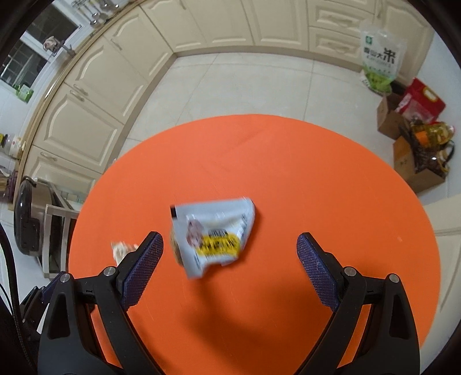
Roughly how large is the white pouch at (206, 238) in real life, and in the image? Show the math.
Physical size ≈ 5.3 cm
Edges: (173, 242), (249, 234)
Apparent size = sqrt((249 - 173)^2 + (242 - 234)^2) = 76 px
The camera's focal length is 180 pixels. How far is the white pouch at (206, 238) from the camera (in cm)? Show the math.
Depth = focal length * physical size / apparent size = 180 * 5.3 / 76 = 12.6 cm
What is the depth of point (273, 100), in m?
0.972
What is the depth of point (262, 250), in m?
0.121
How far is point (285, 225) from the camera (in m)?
0.120
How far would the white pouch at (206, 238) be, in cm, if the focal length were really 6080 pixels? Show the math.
Depth = focal length * physical size / apparent size = 6080 * 5.3 / 76 = 424.0 cm
